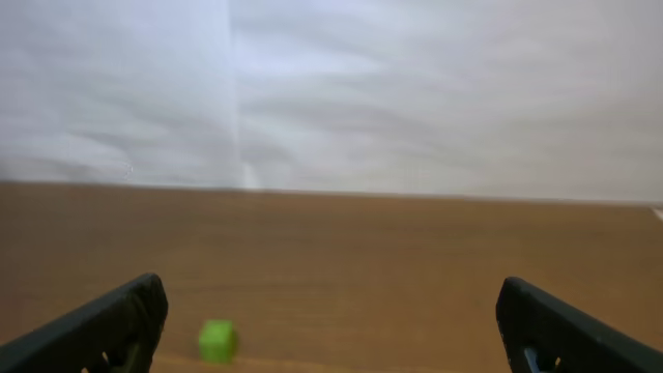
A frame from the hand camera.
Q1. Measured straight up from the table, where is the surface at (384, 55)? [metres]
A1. 0.238 meters.

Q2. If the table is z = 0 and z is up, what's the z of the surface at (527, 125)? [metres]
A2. 0.127 meters.

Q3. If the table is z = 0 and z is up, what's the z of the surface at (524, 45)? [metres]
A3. 0.255 meters.

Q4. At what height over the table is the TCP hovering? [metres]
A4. 0.212 meters.

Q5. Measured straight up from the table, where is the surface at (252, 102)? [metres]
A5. 0.161 meters.

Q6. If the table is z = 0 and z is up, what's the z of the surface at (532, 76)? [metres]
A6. 0.209 meters.

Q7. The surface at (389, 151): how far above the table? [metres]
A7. 0.074 meters.

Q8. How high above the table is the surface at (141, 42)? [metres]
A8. 0.259 meters.

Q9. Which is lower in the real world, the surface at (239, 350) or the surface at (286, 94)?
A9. The surface at (239, 350).

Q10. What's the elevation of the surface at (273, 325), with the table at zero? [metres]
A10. 0.000 meters.

